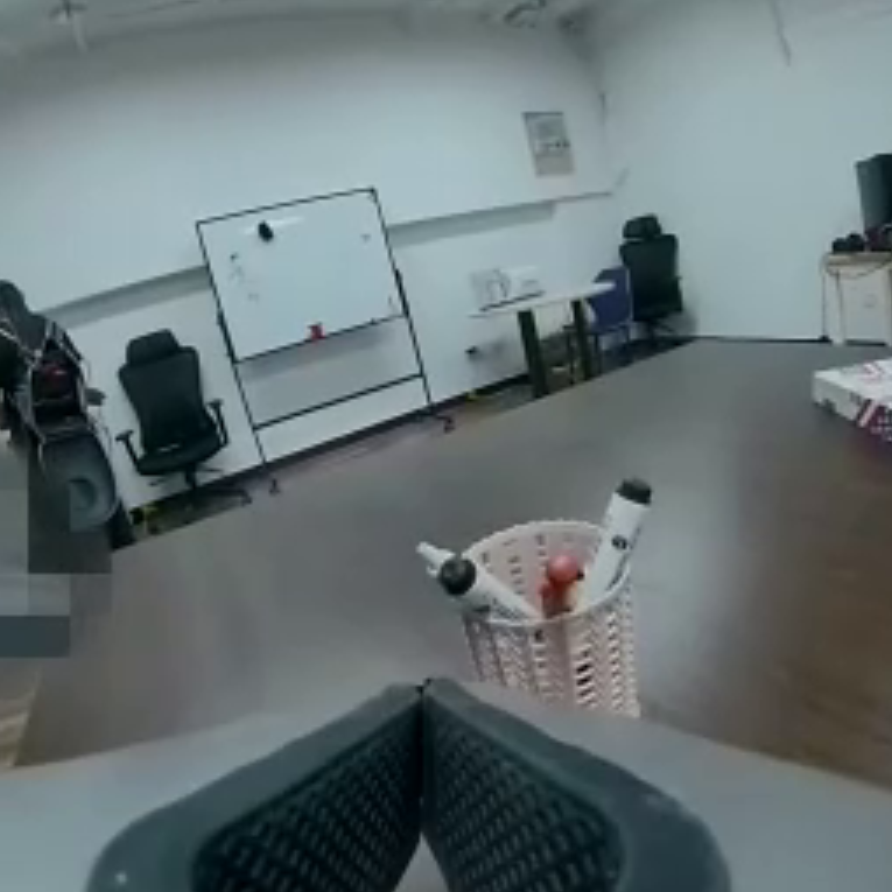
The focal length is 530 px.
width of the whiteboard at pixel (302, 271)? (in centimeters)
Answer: 118.6 centimeters
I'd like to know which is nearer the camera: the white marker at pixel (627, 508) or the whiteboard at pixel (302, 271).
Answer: the white marker
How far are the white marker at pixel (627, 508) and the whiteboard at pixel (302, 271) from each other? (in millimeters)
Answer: 3406 millimeters
